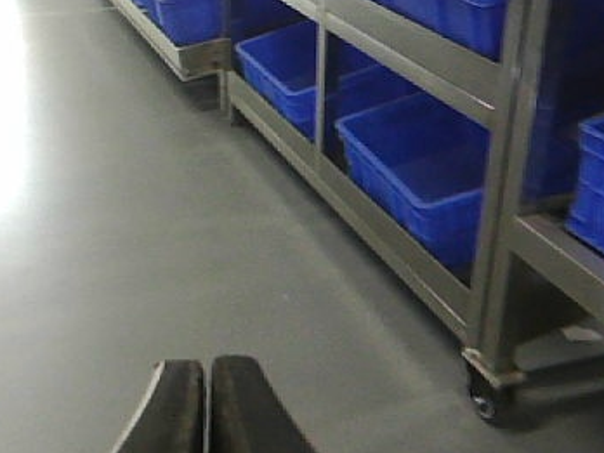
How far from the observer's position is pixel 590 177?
1.25 metres

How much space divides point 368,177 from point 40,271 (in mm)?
758

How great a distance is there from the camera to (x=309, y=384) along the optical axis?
1.57m

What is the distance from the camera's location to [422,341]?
1.69 m

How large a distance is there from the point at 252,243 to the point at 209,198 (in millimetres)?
259

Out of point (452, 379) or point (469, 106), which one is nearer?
point (469, 106)

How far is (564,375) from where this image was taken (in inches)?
63.19

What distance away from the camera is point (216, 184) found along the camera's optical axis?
2283 millimetres

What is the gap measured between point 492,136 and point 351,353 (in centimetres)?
52.4

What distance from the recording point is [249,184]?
228.6cm

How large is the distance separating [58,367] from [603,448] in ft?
3.12

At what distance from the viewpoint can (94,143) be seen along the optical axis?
8.222 ft

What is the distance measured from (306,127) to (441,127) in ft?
1.10

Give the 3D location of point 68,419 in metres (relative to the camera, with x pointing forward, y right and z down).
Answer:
(1.471, -0.407, 0.338)

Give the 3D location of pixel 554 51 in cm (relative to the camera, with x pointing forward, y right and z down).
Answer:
(124.5, 34.8, -24.5)

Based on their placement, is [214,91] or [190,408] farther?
[214,91]

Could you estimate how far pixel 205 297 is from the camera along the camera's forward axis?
181.2 centimetres

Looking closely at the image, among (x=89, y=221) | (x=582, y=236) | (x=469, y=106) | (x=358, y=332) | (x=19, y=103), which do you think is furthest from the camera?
(x=19, y=103)

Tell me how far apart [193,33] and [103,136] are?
42.3cm

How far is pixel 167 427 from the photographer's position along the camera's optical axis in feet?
0.31

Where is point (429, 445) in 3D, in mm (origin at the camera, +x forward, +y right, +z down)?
(1444, 204, 357)

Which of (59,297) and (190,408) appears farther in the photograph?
(59,297)

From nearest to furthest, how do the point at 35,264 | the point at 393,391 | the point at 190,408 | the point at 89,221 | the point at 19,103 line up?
1. the point at 190,408
2. the point at 393,391
3. the point at 35,264
4. the point at 89,221
5. the point at 19,103
